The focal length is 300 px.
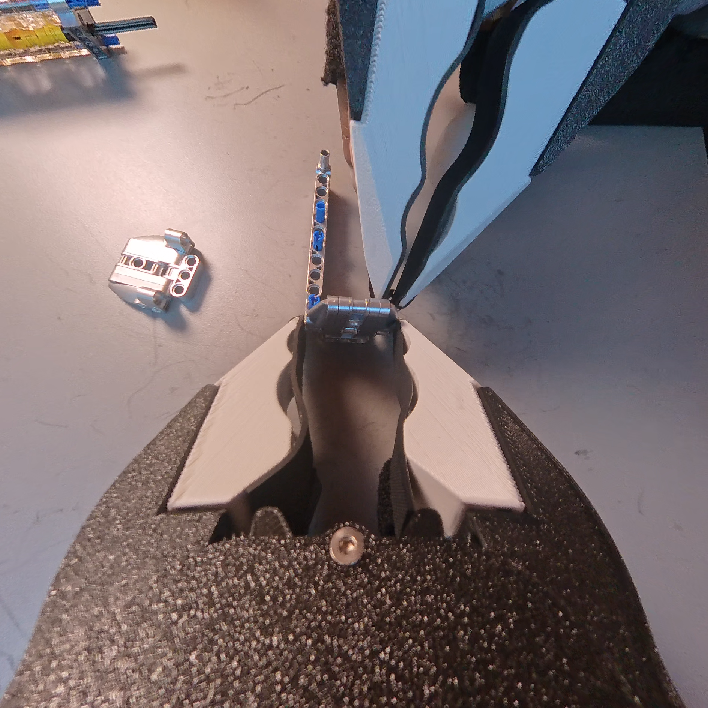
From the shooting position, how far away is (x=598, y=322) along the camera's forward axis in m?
0.165

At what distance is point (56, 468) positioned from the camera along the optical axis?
0.131m

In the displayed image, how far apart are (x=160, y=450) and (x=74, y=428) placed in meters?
0.102

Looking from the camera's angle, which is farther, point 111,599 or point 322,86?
point 322,86

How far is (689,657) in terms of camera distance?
12.8 centimetres

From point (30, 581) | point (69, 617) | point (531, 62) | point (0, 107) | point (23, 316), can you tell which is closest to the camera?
point (69, 617)

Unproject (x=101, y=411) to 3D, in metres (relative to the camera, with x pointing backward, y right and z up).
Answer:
(-0.138, -0.116, -0.026)

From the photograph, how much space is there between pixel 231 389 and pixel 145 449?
0.086ft

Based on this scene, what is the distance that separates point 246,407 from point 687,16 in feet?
1.077

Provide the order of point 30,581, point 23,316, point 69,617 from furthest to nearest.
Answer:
1. point 23,316
2. point 30,581
3. point 69,617

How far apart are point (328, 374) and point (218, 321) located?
6.2 cm

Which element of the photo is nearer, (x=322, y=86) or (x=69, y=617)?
(x=69, y=617)

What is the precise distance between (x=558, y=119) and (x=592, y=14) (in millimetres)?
21

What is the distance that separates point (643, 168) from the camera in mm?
193

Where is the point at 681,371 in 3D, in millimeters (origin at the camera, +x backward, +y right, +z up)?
(-160, 172, -9)

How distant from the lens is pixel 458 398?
90mm

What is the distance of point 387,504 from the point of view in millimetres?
136

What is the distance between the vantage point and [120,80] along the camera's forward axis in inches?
7.29

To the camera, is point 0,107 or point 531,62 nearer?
point 531,62

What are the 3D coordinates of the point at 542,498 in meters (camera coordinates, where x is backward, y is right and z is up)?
(-0.064, 0.040, -0.031)

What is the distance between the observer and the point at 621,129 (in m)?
0.200

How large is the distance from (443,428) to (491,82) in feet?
0.340

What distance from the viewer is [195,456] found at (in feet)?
0.235
